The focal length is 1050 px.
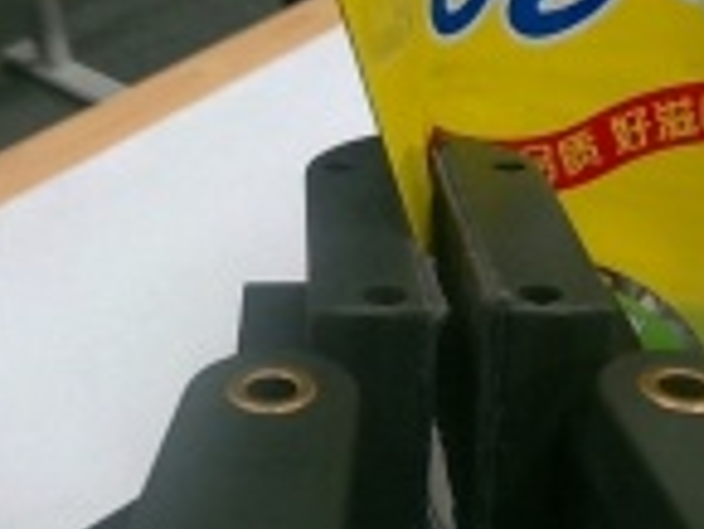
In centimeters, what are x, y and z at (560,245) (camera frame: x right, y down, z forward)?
(1.7, -0.2, 8.9)

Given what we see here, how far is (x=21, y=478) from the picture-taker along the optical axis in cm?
34.1

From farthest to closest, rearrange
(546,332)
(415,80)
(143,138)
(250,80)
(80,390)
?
1. (250,80)
2. (143,138)
3. (80,390)
4. (415,80)
5. (546,332)

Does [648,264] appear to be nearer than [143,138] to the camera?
Yes

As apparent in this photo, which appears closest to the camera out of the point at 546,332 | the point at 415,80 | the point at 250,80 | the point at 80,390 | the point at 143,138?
the point at 546,332

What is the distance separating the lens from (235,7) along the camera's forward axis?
2218 millimetres

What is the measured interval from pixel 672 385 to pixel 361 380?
0.076 feet

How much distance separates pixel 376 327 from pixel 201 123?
1.494 ft

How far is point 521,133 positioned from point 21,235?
37.7cm

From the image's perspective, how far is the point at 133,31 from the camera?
2152 mm

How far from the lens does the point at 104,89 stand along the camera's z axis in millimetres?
1855

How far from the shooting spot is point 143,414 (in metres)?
0.361

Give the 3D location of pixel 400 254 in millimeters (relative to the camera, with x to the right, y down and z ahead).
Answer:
(4, -1, 91)

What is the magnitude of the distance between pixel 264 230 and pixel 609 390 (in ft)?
1.237

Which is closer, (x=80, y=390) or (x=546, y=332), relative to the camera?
(x=546, y=332)

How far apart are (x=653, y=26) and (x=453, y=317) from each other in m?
0.039

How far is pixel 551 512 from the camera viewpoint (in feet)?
0.284

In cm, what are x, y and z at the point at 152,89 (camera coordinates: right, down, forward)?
(-10.9, -9.6, 57.3)

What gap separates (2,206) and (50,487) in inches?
7.04

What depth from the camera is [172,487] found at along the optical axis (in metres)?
0.065

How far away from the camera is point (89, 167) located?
19.48 inches

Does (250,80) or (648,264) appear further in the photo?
(250,80)

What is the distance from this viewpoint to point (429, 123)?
11.0cm
